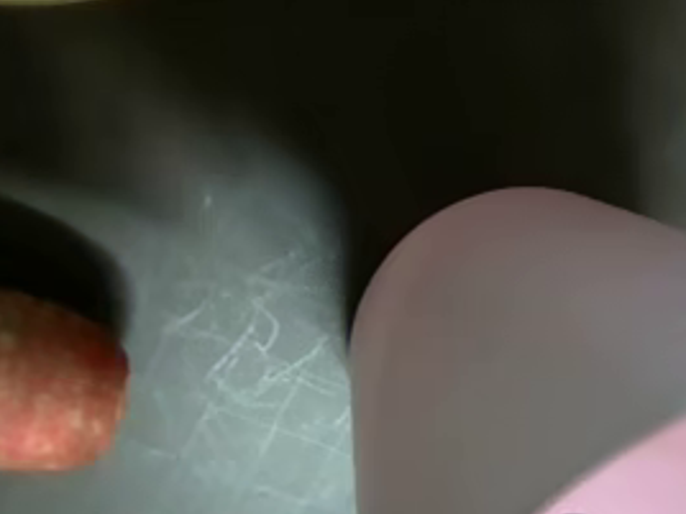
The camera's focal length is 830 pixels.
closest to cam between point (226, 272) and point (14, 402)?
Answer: Point (14, 402), by the look of it.
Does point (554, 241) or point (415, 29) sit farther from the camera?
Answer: Farther: point (415, 29)
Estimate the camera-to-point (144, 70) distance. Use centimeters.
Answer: Depth: 12.7cm.
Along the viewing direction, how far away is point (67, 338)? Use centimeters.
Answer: Close to 12.2cm.
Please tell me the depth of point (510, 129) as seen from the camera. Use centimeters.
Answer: Depth: 13.8cm.
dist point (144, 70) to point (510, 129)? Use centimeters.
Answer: My estimate is 6.0cm.
